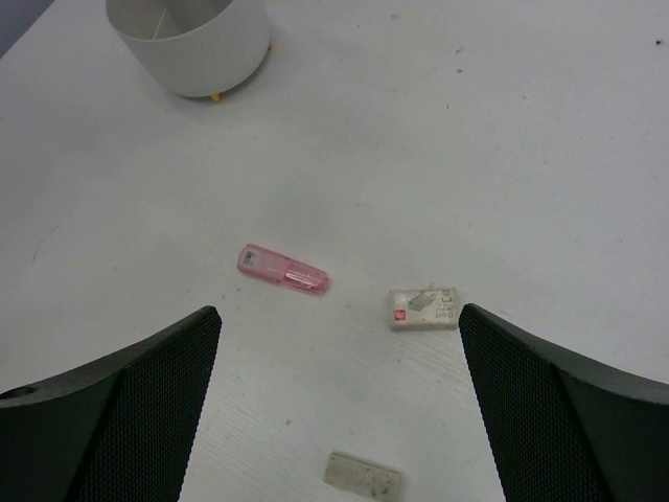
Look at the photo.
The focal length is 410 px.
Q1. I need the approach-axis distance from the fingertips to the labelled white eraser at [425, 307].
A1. I'd say 9.6 cm.

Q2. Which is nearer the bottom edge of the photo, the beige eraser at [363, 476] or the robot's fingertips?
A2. The beige eraser at [363, 476] is nearer the bottom of the photo than the robot's fingertips.

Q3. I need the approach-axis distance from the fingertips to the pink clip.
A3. 14.0 cm in the pointing direction.

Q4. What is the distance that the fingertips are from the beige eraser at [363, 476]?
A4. My estimate: 20.5 cm.

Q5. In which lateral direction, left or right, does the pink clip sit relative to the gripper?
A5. Left, judging by the image.

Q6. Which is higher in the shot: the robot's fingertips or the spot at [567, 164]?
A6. The spot at [567, 164] is higher in the shot.

